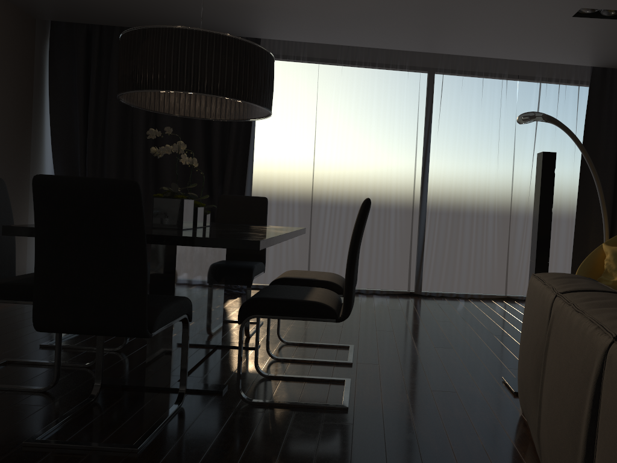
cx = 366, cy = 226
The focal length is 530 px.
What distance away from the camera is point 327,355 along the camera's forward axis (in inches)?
128

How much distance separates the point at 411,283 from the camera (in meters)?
5.79

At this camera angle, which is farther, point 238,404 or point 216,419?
point 238,404

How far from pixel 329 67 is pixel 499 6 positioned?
2.14m

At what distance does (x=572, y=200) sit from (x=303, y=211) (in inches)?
119

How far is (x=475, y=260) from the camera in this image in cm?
588

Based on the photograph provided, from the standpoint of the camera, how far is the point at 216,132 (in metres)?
5.34

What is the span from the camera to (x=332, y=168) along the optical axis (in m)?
5.65

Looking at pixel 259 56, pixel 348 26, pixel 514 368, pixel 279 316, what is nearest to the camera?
pixel 279 316

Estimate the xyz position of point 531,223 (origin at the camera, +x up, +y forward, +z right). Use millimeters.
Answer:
(25, 5891, 1827)

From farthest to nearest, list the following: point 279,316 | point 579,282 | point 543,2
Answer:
point 543,2
point 279,316
point 579,282

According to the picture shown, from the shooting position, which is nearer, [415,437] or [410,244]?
[415,437]

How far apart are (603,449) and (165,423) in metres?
1.70

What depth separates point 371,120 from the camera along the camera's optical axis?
5728mm

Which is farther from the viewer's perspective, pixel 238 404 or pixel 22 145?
pixel 22 145

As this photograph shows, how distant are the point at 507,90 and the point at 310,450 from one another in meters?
4.84

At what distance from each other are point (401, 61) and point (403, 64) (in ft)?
0.13

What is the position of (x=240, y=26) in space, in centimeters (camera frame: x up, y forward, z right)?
(181, 479, -114)

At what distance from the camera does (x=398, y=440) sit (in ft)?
6.93

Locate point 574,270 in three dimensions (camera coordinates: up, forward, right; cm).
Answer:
(-47, 557, 218)

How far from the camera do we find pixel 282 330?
3868 millimetres

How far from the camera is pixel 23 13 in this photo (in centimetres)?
472

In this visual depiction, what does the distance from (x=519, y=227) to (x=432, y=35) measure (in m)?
2.35
